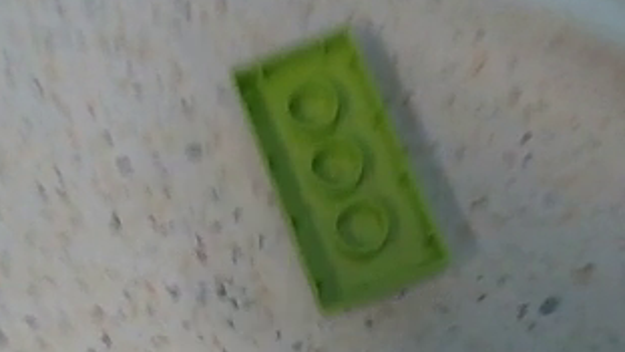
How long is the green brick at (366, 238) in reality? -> about 6.4 cm
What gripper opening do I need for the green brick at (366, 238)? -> about 3.1 cm
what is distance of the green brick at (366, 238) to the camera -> about 18.4 cm
